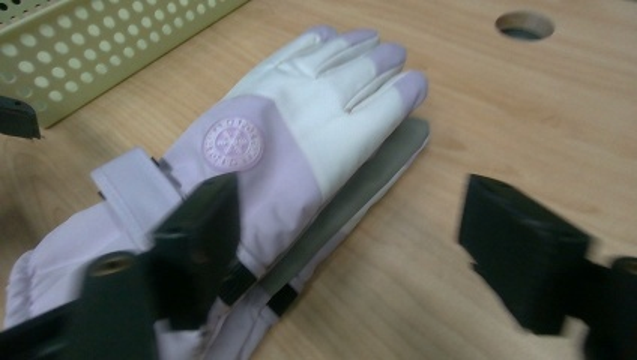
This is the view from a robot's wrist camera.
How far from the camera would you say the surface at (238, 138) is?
Approximately 157 mm
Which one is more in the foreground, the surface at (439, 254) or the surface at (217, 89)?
The surface at (439, 254)
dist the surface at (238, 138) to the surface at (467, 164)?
Approximately 157 mm
